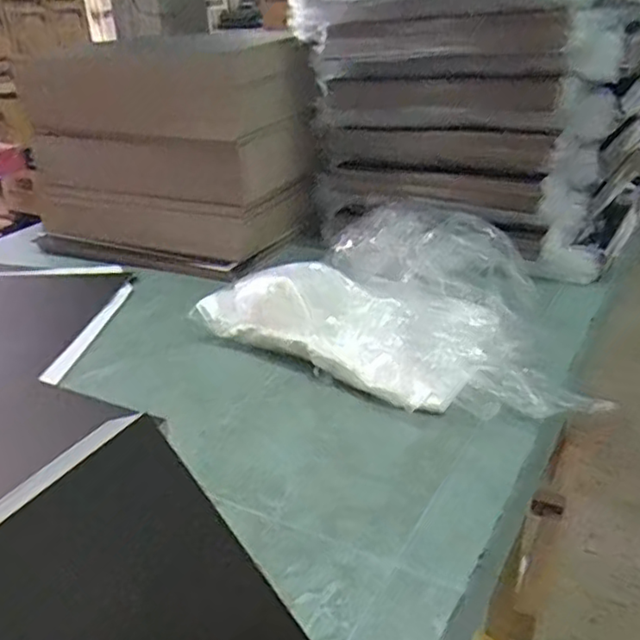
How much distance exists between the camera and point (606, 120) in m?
0.964

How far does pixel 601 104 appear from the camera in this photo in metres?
0.937

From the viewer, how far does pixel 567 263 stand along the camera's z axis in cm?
107.6

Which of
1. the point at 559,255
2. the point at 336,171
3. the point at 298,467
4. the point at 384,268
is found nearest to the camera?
the point at 298,467

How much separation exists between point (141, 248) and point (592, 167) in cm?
81.5

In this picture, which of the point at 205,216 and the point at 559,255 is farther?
the point at 205,216

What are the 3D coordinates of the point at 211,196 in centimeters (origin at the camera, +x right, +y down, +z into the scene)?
(-19.7, -22.5, 121.3)

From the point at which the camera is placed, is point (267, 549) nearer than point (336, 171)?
Yes

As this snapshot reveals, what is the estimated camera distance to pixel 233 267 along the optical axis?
1.179 metres

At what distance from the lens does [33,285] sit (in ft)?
4.156

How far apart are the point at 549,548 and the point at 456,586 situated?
1298 mm

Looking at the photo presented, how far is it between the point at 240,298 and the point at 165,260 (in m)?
0.352

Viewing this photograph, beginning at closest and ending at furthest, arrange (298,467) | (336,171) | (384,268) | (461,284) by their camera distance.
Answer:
(298,467) < (461,284) < (384,268) < (336,171)

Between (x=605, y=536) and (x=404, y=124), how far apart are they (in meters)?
1.264

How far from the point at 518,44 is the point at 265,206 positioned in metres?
0.517

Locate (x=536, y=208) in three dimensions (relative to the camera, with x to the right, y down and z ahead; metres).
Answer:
(0.343, -0.176, 1.053)

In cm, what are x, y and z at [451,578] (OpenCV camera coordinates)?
(11.4, 22.3, 57.6)

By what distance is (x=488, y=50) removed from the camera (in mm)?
899

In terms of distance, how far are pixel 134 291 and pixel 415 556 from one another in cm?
77.1

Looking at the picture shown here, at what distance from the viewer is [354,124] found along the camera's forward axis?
3.833 feet

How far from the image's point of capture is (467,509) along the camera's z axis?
0.648 metres

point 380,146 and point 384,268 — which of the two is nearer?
point 384,268

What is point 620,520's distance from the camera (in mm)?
1804
